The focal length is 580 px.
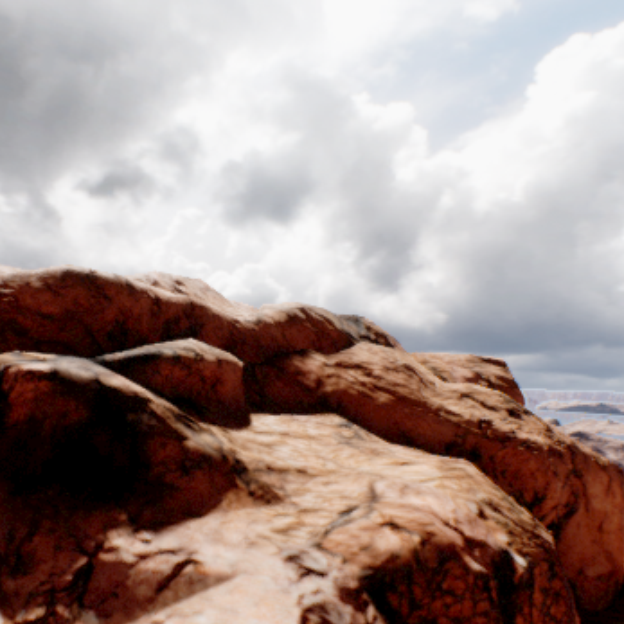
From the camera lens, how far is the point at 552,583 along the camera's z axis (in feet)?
58.2

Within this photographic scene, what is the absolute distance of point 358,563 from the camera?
1529 centimetres

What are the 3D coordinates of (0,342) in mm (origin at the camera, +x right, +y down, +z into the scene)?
(-13063, 1323, 22289)

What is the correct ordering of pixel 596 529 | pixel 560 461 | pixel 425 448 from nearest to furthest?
pixel 425 448 < pixel 560 461 < pixel 596 529

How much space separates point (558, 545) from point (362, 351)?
1493 centimetres

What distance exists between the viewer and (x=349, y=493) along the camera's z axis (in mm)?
18646

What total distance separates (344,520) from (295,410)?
1019 cm

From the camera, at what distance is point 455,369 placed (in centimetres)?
4193

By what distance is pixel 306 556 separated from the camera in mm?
15538

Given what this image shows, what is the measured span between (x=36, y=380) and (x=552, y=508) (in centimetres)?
2562

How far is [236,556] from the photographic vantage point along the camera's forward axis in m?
15.2

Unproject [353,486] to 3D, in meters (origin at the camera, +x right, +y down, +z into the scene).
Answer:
(1.27, 5.84, 19.11)

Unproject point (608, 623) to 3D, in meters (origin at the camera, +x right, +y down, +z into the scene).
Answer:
(12.18, 13.21, 25.81)

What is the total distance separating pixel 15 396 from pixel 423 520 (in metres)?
13.2

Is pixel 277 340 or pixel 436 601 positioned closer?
pixel 436 601

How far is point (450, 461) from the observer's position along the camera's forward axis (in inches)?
869

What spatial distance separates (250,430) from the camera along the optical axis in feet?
73.6

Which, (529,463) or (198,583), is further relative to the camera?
(529,463)

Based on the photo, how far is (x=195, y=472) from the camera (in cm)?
1823

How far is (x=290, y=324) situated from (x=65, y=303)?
1252 cm

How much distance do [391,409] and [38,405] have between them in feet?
58.4

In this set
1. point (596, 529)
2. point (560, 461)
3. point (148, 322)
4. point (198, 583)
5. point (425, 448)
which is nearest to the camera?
point (198, 583)
